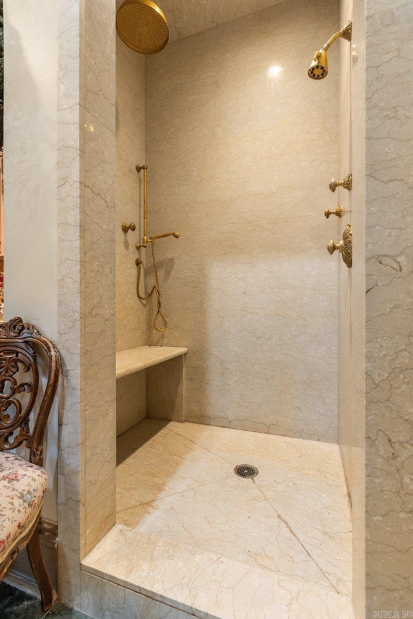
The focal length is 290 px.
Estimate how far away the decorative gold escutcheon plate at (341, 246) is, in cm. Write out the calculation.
Opposite edges: (349, 224), (348, 268)
True size ≈ 17.8 cm
Size in pixels = sqrt((349 - 348)^2 + (268 - 224)^2) = 44 px
Distance from the camera = focal length * true size / size in pixels = 290 * 17.8 / 44 = 117.3 cm
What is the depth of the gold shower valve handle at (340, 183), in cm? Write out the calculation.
Opposite edges: (329, 183), (352, 183)
True size ≈ 9.6 cm
Size in pixels = 352 - 329 = 23 px
Distance from the camera = focal length * true size / size in pixels = 290 * 9.6 / 23 = 121.0 cm
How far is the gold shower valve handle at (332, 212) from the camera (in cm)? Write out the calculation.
Opposite edges: (324, 212), (343, 211)
True size ≈ 10.5 cm
Size in pixels = sqrt((343 - 324)^2 + (212 - 211)^2) = 19 px
Distance from the camera = focal length * true size / size in pixels = 290 * 10.5 / 19 = 160.3 cm
